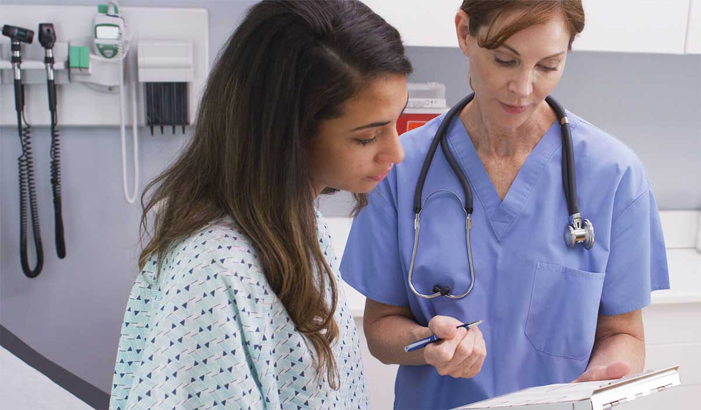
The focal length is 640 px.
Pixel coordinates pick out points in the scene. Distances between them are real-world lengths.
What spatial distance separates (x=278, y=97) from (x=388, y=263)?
1.56ft

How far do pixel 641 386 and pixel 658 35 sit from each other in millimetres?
1328

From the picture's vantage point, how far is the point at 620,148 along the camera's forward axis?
1084 mm

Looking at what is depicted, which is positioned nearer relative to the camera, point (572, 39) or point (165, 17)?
point (572, 39)

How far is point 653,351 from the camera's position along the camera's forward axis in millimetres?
1735

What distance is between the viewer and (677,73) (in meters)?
2.13

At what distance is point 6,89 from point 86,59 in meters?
0.27

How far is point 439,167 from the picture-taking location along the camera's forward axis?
114cm

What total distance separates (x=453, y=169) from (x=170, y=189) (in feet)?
1.72

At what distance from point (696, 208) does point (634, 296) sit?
4.55 ft

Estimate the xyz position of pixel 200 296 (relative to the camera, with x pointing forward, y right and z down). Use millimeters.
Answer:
(667, -156, 95)

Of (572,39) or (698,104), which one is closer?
(572,39)

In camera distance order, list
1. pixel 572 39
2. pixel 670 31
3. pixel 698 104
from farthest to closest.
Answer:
pixel 698 104 → pixel 670 31 → pixel 572 39

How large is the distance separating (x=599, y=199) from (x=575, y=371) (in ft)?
0.94

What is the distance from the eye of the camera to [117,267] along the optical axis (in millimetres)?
2031

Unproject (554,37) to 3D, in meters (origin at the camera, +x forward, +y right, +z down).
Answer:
(0.96, 0.30, -0.25)

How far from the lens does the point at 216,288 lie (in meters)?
0.67

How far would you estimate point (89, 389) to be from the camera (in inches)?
61.0

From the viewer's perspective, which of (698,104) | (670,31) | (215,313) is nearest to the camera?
(215,313)

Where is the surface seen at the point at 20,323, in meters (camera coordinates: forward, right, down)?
(2.01, -1.04, 0.37)

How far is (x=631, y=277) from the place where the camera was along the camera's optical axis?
1058mm

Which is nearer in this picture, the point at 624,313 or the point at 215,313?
the point at 215,313

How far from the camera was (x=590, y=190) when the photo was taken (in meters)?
1.07
